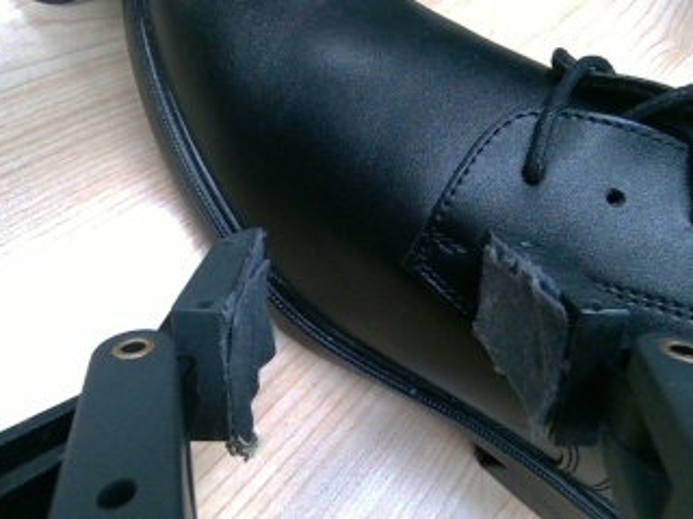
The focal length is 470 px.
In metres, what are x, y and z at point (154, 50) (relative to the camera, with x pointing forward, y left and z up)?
(0.137, 0.057, 0.062)

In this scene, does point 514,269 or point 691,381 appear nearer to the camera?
point 691,381

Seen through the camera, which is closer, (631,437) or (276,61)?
(631,437)

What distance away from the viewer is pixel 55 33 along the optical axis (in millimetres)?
158

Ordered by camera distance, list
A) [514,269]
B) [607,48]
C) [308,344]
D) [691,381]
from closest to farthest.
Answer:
[691,381]
[514,269]
[308,344]
[607,48]

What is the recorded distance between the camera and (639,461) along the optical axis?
2.70 inches

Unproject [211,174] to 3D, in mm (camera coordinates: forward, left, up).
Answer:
(136, 40, 25)

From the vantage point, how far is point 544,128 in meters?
0.094

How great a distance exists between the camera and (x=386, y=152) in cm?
10.2

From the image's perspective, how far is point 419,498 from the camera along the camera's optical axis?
0.153 meters

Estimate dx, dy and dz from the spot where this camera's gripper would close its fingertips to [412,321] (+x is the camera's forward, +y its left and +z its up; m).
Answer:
(0.003, -0.011, -0.013)

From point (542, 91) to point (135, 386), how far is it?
0.093 metres

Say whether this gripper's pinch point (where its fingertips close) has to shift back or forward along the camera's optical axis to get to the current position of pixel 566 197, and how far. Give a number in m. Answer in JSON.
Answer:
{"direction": "back", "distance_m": 0.018}

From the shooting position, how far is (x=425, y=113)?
0.332ft

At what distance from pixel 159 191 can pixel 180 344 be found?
0.313ft

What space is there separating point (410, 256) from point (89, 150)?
11.4cm

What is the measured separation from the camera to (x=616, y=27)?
0.935 ft

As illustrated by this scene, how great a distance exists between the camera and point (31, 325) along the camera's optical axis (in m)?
0.128

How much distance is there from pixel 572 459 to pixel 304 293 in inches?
3.22

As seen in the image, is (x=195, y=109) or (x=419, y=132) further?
(x=195, y=109)

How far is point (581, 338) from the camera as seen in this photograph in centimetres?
7.2

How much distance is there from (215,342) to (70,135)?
11.6 cm

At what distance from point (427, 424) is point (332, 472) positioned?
0.123 ft

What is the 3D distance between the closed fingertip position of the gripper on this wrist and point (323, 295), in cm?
2.6

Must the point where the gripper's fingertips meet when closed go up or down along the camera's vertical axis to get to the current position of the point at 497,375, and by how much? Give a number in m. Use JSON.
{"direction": "down", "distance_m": 0.025}

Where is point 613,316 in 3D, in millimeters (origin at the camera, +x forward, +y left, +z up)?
(71, -39, -8)

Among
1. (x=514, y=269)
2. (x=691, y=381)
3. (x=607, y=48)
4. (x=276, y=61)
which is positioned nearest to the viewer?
(x=691, y=381)
